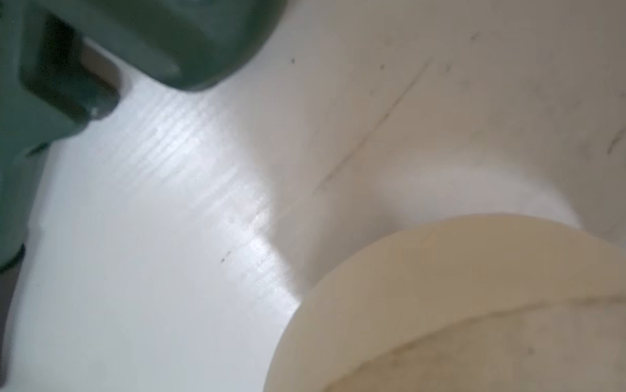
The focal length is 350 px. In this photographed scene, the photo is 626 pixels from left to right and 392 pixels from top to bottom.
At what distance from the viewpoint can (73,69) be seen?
0.259 feet

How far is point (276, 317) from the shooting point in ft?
0.422

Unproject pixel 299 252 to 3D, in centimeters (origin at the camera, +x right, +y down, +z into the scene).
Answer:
(-0.5, 1.8, 11.5)

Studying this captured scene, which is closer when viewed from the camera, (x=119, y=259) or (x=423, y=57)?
(x=423, y=57)

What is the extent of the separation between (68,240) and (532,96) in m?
0.141

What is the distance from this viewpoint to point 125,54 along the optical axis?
0.065 meters

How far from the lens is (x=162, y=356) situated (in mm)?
138

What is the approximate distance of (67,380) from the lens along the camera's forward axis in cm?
14.5

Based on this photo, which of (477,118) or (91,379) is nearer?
(477,118)

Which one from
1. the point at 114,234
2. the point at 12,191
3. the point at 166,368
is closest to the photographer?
the point at 12,191

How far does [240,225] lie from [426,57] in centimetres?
6.7

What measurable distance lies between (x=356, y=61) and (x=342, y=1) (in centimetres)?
1.2

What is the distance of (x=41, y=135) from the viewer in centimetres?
7.4

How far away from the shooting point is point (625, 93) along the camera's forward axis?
9.2 centimetres

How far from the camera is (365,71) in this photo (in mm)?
88

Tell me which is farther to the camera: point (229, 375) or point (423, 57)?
point (229, 375)

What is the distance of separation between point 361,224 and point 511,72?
0.176ft

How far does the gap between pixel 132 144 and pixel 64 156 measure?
0.81 inches

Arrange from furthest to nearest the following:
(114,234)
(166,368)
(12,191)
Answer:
(166,368)
(114,234)
(12,191)

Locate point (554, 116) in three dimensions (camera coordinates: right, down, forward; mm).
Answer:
(63, -19, 95)

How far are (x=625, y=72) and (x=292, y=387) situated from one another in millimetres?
104

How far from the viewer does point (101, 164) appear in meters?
0.097

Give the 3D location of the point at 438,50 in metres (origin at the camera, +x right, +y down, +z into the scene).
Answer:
(0.030, -0.032, 0.086)
